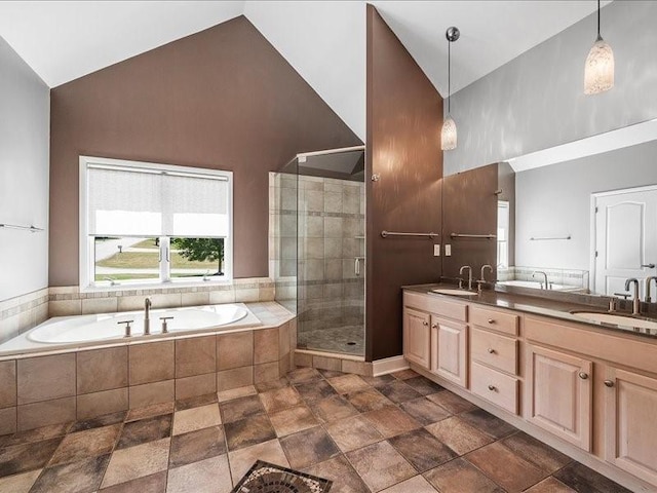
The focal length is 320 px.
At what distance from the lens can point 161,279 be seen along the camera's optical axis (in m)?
3.32

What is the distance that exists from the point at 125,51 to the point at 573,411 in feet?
14.3

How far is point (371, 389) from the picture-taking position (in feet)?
8.26

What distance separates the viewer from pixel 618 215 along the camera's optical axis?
191 cm

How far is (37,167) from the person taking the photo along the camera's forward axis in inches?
103

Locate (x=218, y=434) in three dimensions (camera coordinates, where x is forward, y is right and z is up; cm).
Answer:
(193, -67, -115)

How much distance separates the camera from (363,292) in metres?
2.85

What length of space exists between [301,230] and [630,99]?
8.91ft

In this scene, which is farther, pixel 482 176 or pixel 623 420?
pixel 482 176

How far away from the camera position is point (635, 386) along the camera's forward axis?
1.40 metres

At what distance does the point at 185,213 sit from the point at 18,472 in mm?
2296

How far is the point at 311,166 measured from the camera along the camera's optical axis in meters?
3.41

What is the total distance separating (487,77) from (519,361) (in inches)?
91.8

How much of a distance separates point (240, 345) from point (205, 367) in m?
0.29

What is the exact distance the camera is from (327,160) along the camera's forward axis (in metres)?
3.30

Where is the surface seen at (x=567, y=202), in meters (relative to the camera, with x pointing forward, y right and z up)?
(2.17, 1.64, 0.30)

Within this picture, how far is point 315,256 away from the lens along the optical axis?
3471 mm

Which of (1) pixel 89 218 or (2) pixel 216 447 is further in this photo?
(1) pixel 89 218

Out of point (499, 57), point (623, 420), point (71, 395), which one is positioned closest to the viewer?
point (623, 420)

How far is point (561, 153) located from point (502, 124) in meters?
0.57

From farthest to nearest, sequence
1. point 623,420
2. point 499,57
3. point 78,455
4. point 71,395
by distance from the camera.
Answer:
point 499,57
point 71,395
point 78,455
point 623,420

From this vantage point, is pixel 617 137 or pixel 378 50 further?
pixel 378 50

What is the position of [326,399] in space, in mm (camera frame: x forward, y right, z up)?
(2359, -11, -1137)
